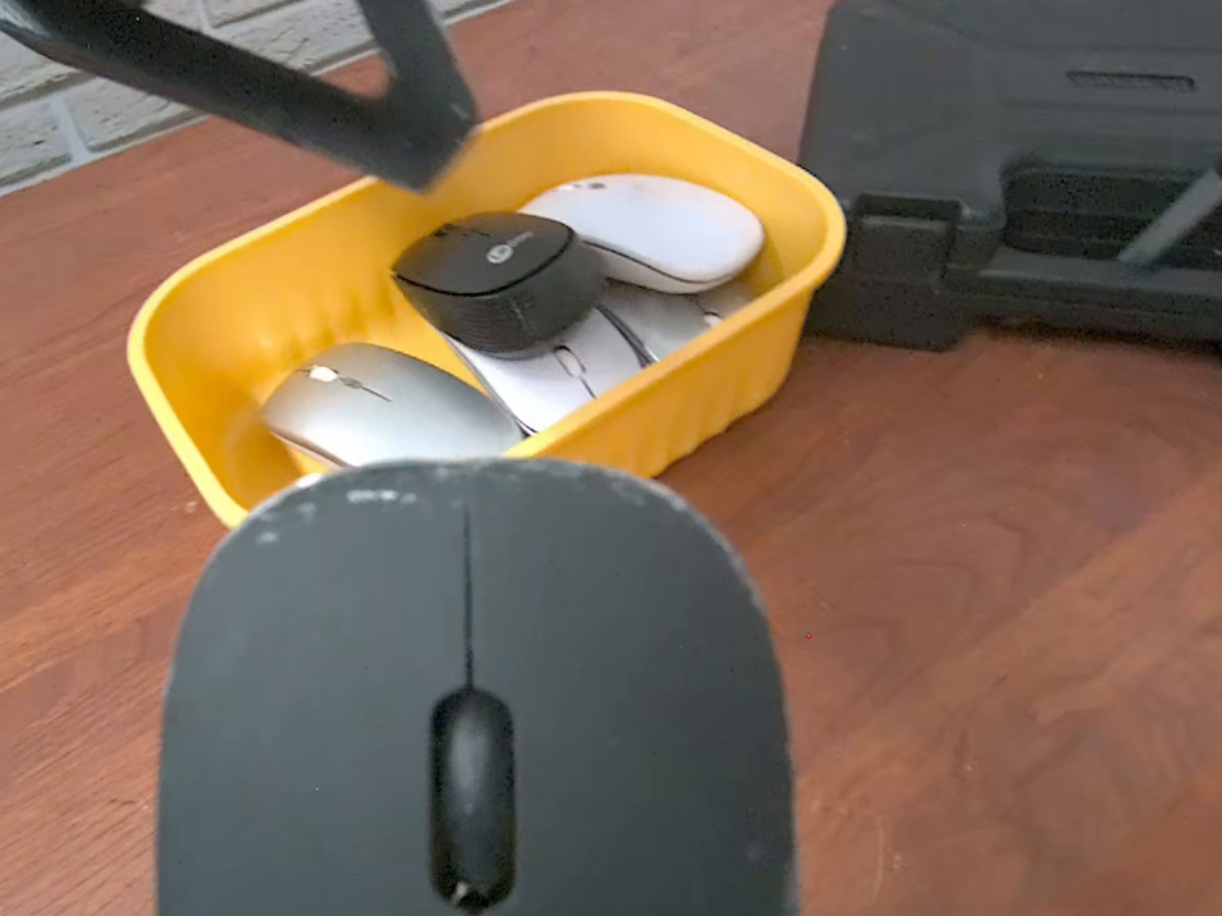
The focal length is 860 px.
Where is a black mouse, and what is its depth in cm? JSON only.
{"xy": [475, 823], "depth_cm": 6.9}
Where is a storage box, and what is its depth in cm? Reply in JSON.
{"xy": [680, 413], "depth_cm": 29.6}
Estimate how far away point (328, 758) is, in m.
0.069
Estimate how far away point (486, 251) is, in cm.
33.3
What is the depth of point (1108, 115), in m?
0.332
